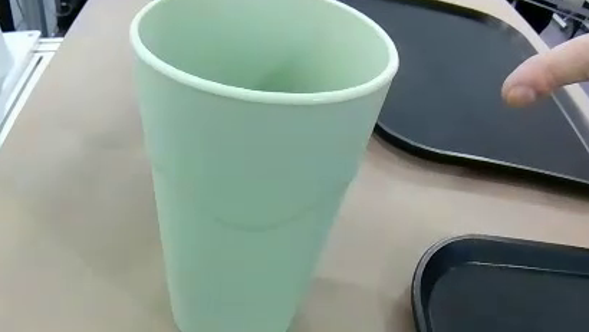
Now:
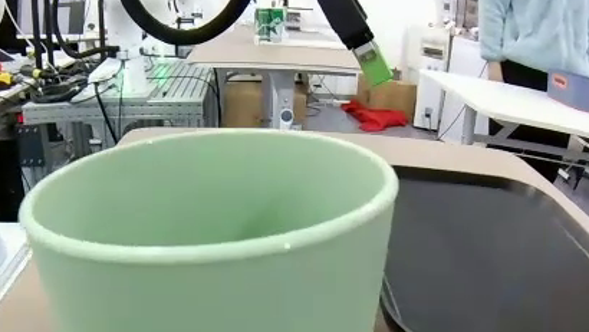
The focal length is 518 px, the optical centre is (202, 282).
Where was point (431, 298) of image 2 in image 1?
[403, 99]
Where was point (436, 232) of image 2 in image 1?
[413, 48]
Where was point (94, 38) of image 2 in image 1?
out of view
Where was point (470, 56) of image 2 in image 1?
out of view
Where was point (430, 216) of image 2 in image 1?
[409, 34]
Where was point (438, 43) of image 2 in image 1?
out of view
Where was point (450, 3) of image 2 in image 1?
out of view
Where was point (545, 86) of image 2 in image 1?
out of view
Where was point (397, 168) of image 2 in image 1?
out of view
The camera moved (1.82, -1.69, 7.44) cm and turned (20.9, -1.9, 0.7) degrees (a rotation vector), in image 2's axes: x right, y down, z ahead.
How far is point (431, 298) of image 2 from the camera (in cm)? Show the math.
Match in image 1: (403, 99)
Lens distortion: too large to triangulate
Depth ≈ 35.3 cm
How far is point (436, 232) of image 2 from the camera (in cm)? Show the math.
Match in image 1: (413, 48)
Lens distortion: too large to triangulate
Depth ≈ 44.4 cm
